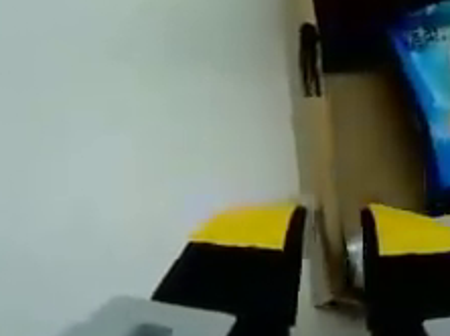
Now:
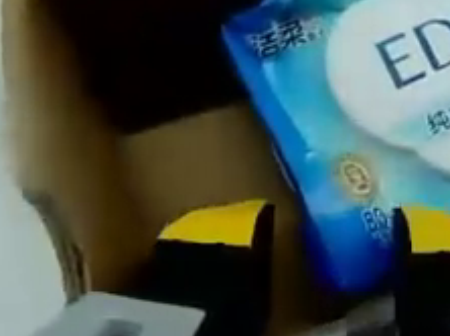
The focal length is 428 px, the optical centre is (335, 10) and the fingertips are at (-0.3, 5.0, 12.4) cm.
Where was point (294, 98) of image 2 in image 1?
[428, 71]
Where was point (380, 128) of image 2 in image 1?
out of view
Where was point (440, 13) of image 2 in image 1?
out of view
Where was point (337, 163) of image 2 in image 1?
out of view
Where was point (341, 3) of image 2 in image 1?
out of view
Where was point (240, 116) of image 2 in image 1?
[386, 80]
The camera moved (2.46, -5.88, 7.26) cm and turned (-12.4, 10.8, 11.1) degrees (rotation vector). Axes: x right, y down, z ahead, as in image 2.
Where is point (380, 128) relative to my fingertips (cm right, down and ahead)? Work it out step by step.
In image 1: out of view, so can't triangulate
Depth: about 13.4 cm
Right of the camera = (x - centre x) * depth / focal length = (380 - 335) * 13.4 / 428 = 1.4 cm
Down from the camera = (y - centre y) * depth / focal length = (128 - 10) * 13.4 / 428 = 3.7 cm
Offset = (right, down, depth) - fingertips = (1.4, 3.7, 13.4) - (-0.3, 5.0, 12.4) = (1.7, -1.3, 1.0) cm
Would the fingertips close on that exact spot? maybe
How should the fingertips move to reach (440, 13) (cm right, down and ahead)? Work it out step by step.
In image 1: out of view, so can't triangulate
Depth: about 15.0 cm
Right of the camera = (x - centre x) * depth / focal length = (440 - 335) * 15.0 / 428 = 3.7 cm
Down from the camera = (y - centre y) * depth / focal length = (13 - 10) * 15.0 / 428 = 0.1 cm
Offset = (right, down, depth) - fingertips = (3.7, 0.1, 15.0) - (-0.3, 5.0, 12.4) = (4.0, -4.9, 2.6) cm
Would the fingertips close on that exact spot? no
